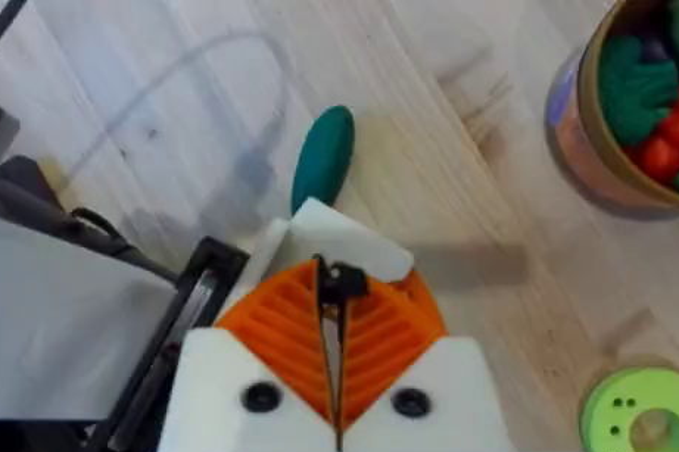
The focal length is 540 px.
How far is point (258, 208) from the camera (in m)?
0.399
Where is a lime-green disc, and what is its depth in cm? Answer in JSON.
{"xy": [653, 432], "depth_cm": 38.2}
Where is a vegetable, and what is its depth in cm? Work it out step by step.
Pixel: (323, 152)
Edges: (298, 155), (348, 167)
Span in the image = √((348 - 298)² + (167 - 155)²) = 51 px
Real span ≈ 3.6 cm
Depth = focal length · real span / span in the image = 540 · 3.6 / 51 = 38.1 cm
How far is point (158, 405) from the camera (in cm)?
20.3
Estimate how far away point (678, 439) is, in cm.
37.0
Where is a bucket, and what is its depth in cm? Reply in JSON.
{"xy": [610, 145], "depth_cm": 29.1}
